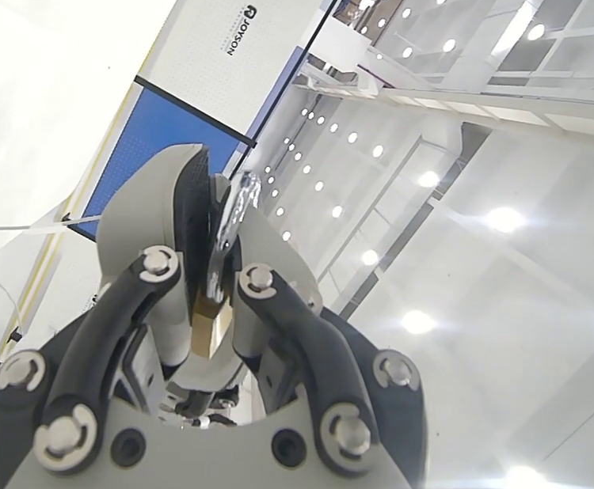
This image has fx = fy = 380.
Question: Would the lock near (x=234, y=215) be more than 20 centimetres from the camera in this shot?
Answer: no

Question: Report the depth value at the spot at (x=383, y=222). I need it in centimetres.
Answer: Its depth is about 537.5 centimetres.

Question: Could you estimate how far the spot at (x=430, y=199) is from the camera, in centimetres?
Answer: Roughly 495.8 centimetres from the viewpoint.

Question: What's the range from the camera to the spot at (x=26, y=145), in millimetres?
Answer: It's about 330 millimetres away.

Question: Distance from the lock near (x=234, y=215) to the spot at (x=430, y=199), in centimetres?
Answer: About 513.8 centimetres, straight-line.

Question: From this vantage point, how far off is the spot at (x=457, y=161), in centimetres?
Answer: Approximately 481.3 centimetres.

